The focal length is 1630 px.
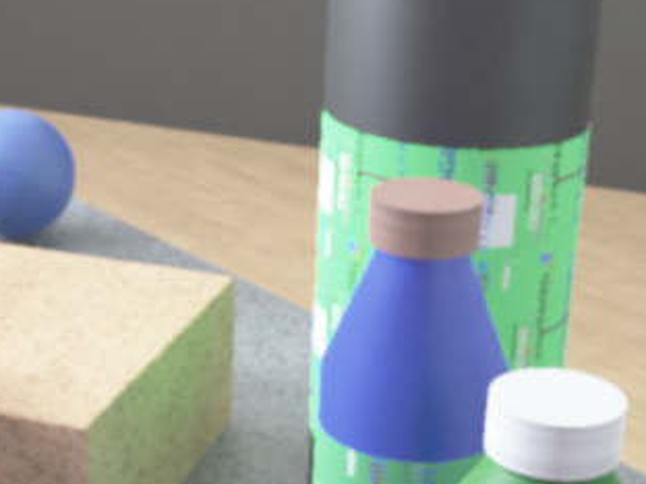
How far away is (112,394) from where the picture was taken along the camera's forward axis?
540 mm

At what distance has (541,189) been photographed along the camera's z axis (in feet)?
1.69

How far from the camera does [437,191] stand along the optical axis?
0.43 metres

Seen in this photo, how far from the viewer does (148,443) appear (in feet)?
1.88
